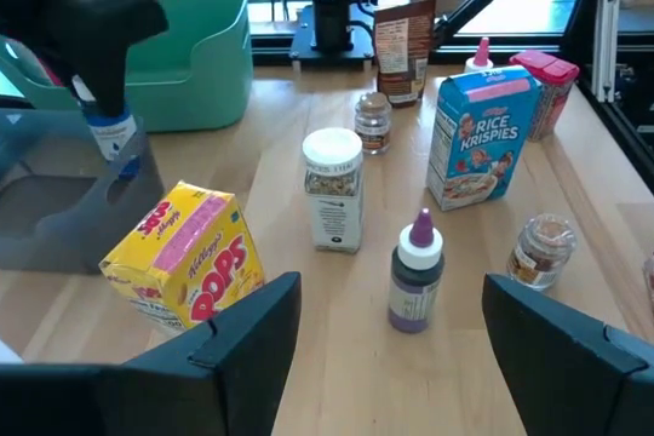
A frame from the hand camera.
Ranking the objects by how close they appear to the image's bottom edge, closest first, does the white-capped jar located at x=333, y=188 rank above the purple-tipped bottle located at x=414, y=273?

no

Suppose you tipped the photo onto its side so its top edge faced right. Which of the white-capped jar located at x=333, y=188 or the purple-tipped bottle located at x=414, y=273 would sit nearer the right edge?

the white-capped jar

